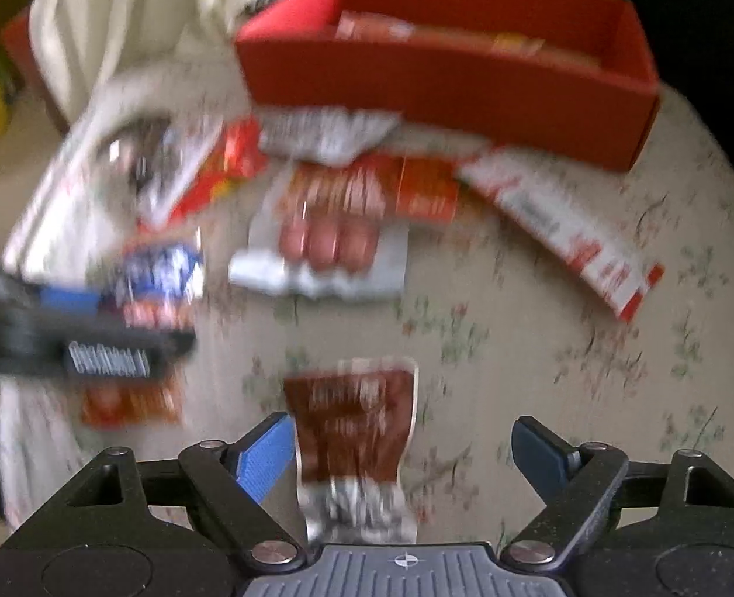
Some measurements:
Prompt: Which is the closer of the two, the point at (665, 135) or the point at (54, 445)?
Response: the point at (54, 445)

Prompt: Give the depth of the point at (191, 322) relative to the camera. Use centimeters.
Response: 23.3 cm

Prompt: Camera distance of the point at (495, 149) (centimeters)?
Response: 26.2 cm

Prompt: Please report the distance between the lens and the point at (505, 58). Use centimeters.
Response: 21.4 cm

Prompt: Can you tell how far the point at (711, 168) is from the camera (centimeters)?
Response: 25.1 cm

